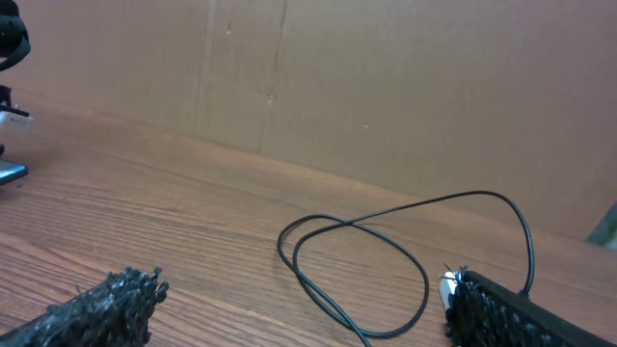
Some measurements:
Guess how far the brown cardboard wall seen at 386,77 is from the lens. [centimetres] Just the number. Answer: 56.5
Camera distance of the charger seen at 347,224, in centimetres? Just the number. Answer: 48.2
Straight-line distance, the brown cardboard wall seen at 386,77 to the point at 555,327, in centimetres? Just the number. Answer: 55.0
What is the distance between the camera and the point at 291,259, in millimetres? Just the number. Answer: 383
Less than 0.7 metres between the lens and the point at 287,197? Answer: Yes
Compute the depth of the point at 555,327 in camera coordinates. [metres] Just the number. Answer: 0.061
